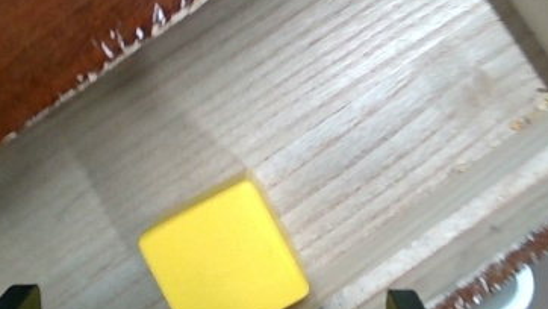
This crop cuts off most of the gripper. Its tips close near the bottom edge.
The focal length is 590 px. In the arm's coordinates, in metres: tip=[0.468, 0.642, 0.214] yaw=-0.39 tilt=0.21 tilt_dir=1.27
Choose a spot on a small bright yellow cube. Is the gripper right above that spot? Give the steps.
Small bright yellow cube: at (221, 262)
Where the gripper would land: (231, 263)
Offset right in the picture ≈ -0.003 m
Offset up in the picture ≈ 0.000 m
Picture right, in the arm's axes = (cos(yaw), sin(yaw)) = (cos(-0.39), sin(-0.39)) = (0.925, -0.380)
Picture up, in the arm's axes = (-sin(yaw), cos(yaw)) = (0.380, 0.925)
Move = offset right × picture right + offset up × picture up = -0.003 × (0.925, -0.380) + 0.000 × (0.380, 0.925) = (-0.003, 0.001) m
Goal = tip + move = (0.468, 0.642) + (-0.003, 0.001) = (0.465, 0.643) m
Length of the move = √((-0.003)² + 0.001²) = 0.003 m
Lined up (within 0.02 m)? 0.003 < 0.02, so yes
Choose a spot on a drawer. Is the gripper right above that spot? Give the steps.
Drawer: at (433, 87)
Where the gripper would land: (231, 263)
Offset right in the picture ≈ 0.092 m
Offset up in the picture ≈ 0.068 m
Picture right, in the arm's axes = (cos(yaw), sin(yaw)) = (cos(-0.39), sin(-0.39)) = (0.925, -0.380)
Picture up, in the arm's axes = (-sin(yaw), cos(yaw)) = (0.380, 0.925)
Move = offset right × picture right + offset up × picture up = 0.092 × (0.925, -0.380) + 0.068 × (0.380, 0.925) = (0.111, 0.028) m
Goal = tip + move = (0.468, 0.642) + (0.111, 0.028) = (0.579, 0.670) m
Length of the move = √(0.111² + 0.028²) = 0.114 m
Lined up (within 0.02 m)? 0.114 ≥ 0.02, so no
